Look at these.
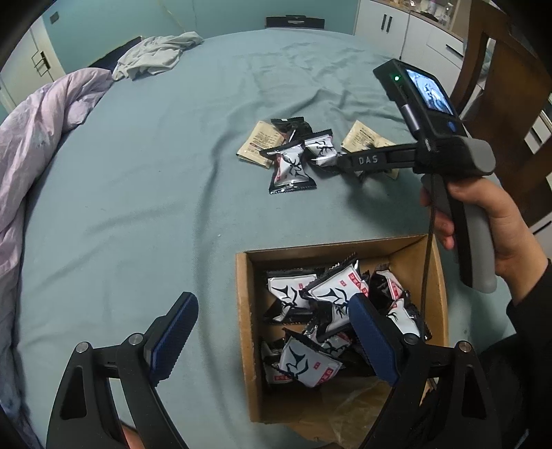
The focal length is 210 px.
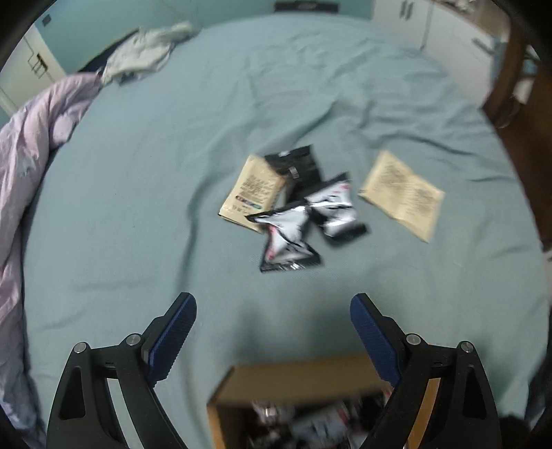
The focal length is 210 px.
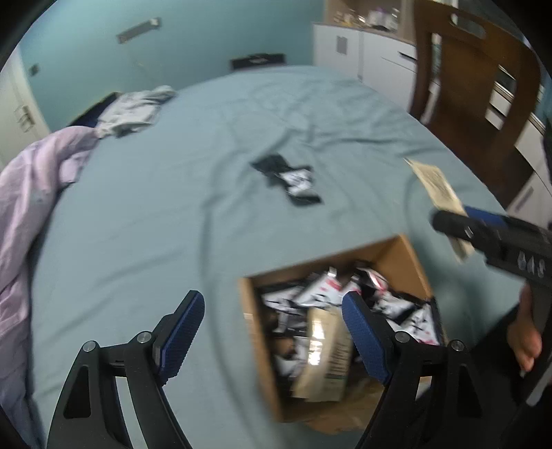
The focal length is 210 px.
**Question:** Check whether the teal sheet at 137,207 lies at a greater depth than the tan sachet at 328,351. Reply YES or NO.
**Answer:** YES

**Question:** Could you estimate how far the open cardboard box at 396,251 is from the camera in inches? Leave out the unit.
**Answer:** 8.2

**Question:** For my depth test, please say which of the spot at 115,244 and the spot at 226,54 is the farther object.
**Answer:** spot at 226,54

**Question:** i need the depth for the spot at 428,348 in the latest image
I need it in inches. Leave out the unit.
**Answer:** 2.4

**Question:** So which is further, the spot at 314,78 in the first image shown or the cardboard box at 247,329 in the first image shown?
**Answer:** spot at 314,78 in the first image shown

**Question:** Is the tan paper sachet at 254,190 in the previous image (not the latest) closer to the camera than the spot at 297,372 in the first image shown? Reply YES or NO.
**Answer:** NO

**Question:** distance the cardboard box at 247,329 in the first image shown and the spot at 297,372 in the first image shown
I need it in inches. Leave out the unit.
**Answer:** 1.9

